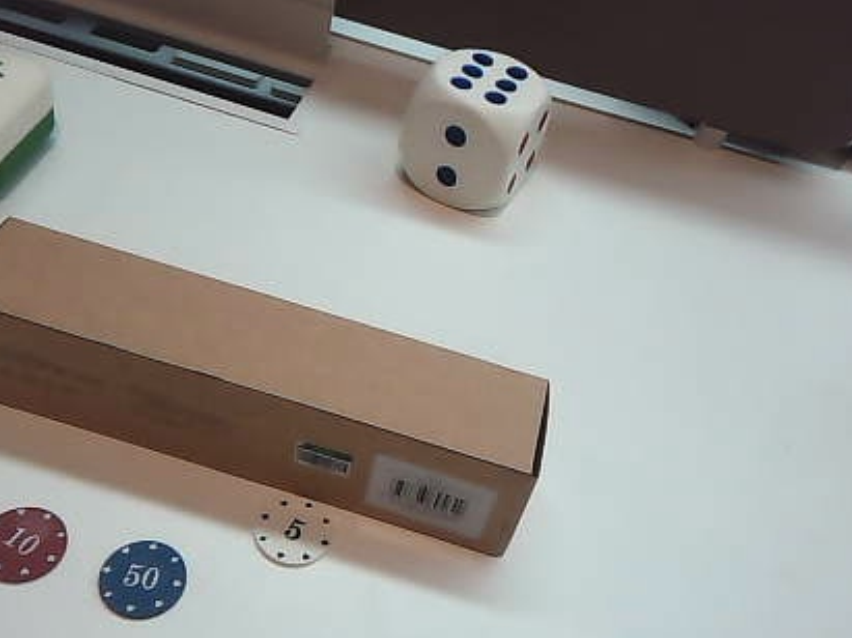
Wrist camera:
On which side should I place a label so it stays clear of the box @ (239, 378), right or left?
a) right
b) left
a) right
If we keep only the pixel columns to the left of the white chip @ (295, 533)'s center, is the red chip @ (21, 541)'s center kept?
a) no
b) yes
b) yes
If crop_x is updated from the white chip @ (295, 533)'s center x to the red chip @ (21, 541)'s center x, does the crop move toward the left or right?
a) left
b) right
a) left
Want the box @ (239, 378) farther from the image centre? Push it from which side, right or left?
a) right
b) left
a) right
